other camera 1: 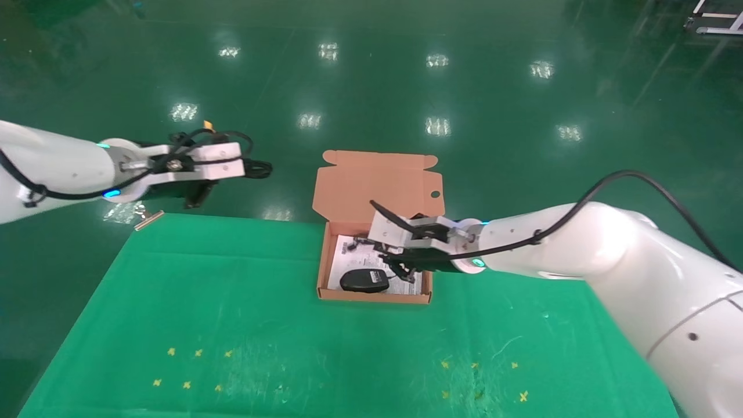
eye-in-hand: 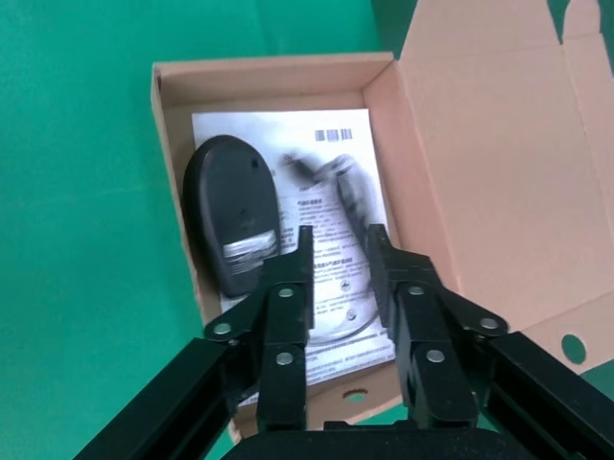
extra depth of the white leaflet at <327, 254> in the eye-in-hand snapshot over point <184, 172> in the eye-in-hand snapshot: 1.7 inches
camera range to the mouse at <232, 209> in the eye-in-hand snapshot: 10.5 inches
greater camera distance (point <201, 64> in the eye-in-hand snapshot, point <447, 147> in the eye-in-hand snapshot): point <447, 147> in the eye-in-hand snapshot
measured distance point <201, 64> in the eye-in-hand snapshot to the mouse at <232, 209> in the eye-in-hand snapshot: 3.6 inches
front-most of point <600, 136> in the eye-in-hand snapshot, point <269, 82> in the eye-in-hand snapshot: point <269, 82> in the eye-in-hand snapshot
